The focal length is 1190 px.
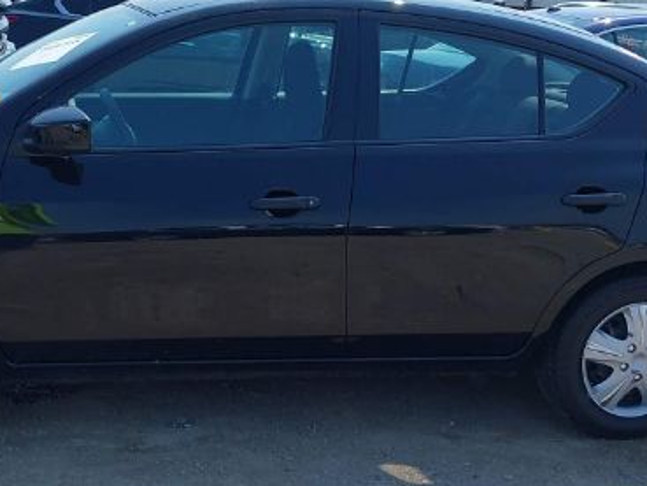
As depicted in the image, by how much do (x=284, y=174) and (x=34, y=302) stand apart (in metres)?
1.02

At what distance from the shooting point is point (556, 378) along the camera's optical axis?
4791 millimetres

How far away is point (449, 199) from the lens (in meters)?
4.52

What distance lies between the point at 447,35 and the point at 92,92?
1.40 m

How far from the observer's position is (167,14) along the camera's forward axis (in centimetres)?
448

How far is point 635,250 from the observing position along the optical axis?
4708 mm

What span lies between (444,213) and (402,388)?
107 cm

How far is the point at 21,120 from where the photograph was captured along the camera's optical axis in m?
4.16

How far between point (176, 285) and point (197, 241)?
0.58ft

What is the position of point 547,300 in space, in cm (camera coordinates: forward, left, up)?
(468, -85, -22)

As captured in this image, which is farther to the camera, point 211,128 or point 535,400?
point 535,400

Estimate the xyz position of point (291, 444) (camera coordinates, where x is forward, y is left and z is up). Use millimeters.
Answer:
(4563, 124, -770)

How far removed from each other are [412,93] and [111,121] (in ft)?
3.84

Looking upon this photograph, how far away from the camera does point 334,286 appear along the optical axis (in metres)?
4.43

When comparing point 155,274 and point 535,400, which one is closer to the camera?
point 155,274

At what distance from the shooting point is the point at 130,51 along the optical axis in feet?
14.3

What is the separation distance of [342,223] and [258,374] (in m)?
0.65

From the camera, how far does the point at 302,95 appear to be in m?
4.51

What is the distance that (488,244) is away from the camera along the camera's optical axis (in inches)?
180

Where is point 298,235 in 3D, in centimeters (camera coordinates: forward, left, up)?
(436, 9, 3)

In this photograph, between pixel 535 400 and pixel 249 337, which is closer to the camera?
pixel 249 337
